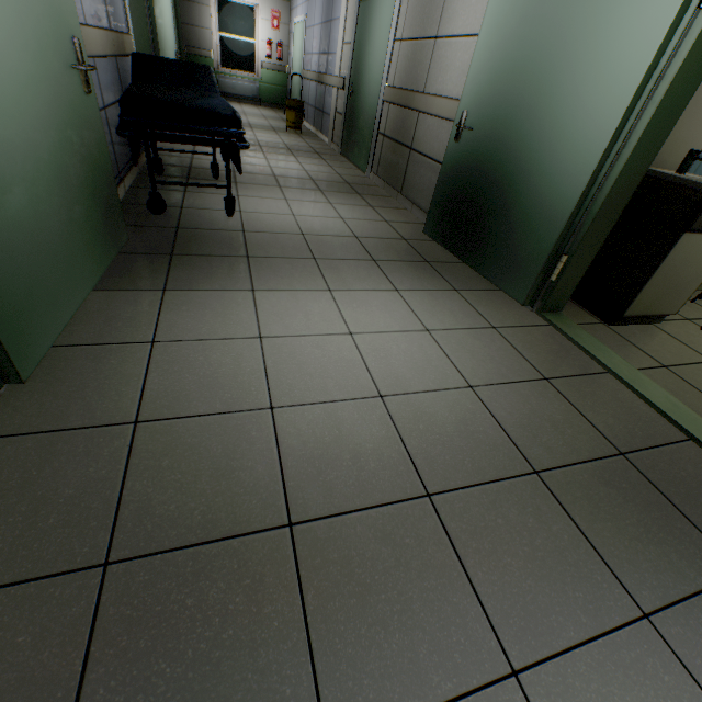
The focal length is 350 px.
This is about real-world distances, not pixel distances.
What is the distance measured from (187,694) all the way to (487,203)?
312cm

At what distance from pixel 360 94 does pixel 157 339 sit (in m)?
5.63

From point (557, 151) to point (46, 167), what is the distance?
272 centimetres

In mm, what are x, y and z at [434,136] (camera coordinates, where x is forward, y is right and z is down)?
(3701, 885, -2261)

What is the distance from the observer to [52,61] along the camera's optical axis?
1517mm

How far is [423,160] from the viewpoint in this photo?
12.9 ft

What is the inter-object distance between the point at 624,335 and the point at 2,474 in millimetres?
3431

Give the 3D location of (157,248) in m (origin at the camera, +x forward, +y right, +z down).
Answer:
(2.45, -1.35, -0.72)

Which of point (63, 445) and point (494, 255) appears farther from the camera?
point (494, 255)

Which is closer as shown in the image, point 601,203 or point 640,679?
point 640,679

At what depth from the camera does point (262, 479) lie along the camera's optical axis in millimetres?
1219

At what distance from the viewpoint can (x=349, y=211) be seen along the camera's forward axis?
3.87 meters

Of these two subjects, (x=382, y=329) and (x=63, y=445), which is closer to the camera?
(x=63, y=445)

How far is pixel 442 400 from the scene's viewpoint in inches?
66.2

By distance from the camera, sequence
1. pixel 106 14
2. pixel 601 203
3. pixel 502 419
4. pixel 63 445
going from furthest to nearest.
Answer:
pixel 106 14 > pixel 601 203 > pixel 502 419 > pixel 63 445

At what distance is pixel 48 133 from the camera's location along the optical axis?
1492 millimetres

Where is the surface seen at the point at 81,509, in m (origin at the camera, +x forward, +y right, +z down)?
(1.05, -0.81, 0.48)

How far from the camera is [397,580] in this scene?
1036 mm

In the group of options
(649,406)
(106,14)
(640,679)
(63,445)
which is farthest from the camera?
(106,14)

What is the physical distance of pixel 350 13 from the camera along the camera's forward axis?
18.9ft

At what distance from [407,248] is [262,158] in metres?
3.37

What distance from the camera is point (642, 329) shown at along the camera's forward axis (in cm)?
266

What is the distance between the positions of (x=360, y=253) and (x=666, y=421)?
2.26 m
